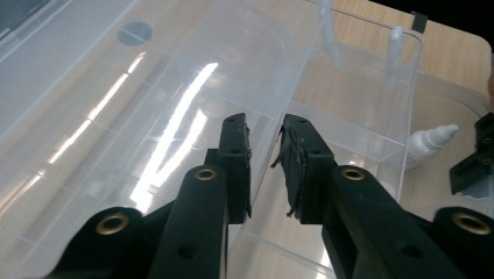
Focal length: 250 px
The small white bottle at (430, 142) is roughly 3 cm across.
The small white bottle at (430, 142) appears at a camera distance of 25 cm.
